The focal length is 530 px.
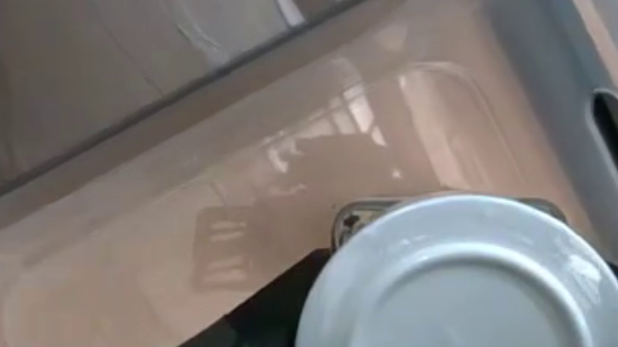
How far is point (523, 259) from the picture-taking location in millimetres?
67

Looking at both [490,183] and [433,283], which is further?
[490,183]

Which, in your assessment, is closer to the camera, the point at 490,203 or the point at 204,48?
the point at 490,203

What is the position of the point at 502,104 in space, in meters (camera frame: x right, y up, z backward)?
(0.068, 0.024, -0.181)

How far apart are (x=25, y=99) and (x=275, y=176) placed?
0.271 ft

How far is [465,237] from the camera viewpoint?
0.230 feet

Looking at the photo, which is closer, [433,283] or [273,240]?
[433,283]

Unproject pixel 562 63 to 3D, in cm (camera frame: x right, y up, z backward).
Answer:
(8.9, 3.9, -17.8)

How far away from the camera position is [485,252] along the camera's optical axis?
0.068m

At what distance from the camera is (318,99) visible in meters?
0.184

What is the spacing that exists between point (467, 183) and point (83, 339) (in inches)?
5.46

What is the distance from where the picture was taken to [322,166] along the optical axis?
0.184 m

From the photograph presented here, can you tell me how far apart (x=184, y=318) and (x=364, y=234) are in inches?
5.04

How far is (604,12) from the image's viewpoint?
0.575 ft

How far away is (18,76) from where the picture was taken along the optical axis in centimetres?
18.7

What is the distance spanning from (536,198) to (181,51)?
0.428 feet

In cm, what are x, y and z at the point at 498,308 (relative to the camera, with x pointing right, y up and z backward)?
(2.5, -1.8, -6.8)

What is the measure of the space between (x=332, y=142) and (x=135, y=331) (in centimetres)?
9.1

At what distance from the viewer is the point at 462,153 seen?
18.2 cm

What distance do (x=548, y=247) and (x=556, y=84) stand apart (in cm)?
13.1

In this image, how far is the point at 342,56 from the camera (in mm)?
183
